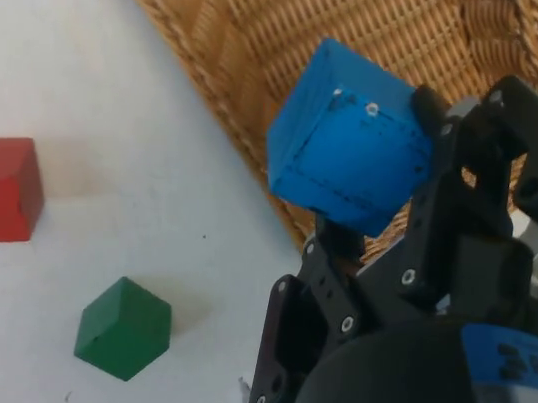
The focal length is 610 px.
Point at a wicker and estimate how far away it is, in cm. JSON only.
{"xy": [243, 45], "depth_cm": 36.7}
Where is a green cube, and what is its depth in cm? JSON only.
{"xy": [125, 325], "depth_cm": 44.5}
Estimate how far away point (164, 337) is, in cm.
47.2
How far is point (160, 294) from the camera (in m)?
0.497
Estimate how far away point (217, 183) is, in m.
0.441
